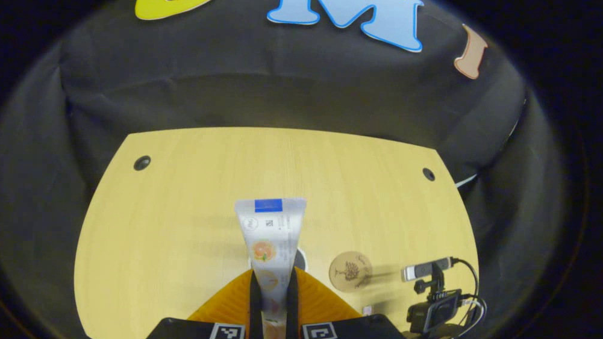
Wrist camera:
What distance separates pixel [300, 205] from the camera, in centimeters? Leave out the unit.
12.6

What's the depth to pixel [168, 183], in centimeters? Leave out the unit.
41.9

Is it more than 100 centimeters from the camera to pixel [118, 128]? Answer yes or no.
No

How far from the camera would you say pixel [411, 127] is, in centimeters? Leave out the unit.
61.7

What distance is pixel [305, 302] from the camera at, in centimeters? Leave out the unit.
8.4

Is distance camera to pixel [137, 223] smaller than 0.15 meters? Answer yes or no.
No

